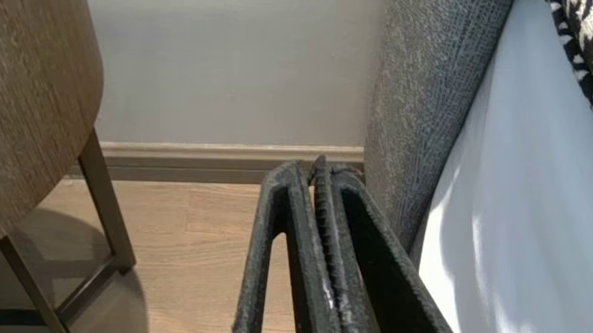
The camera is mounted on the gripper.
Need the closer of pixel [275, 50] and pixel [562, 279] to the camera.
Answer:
Pixel [562, 279]
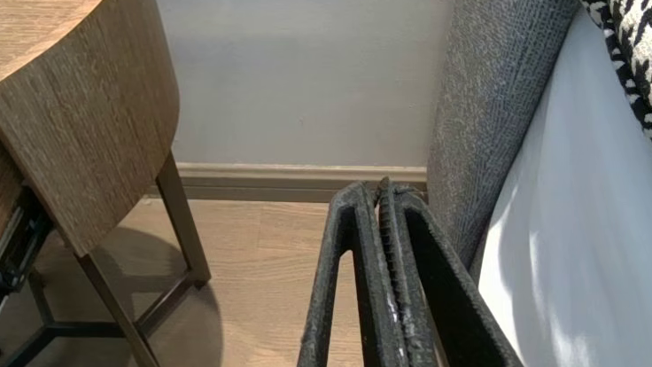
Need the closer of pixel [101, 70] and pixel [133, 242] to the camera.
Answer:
Pixel [101, 70]
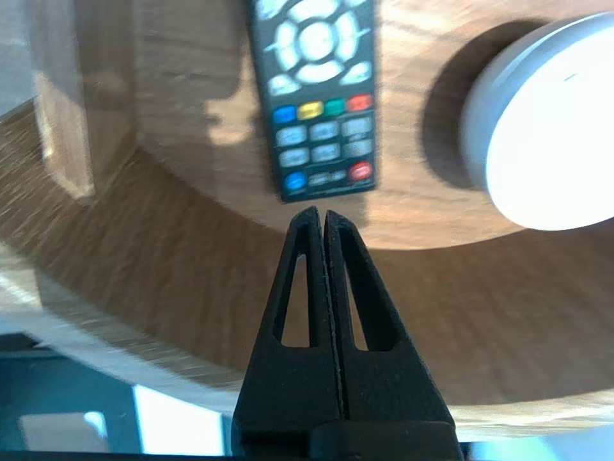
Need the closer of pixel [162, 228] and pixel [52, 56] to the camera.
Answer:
Pixel [52, 56]
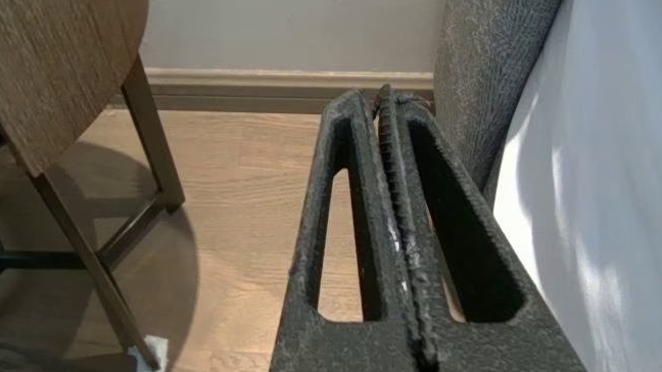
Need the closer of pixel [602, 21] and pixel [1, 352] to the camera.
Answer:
Pixel [602, 21]
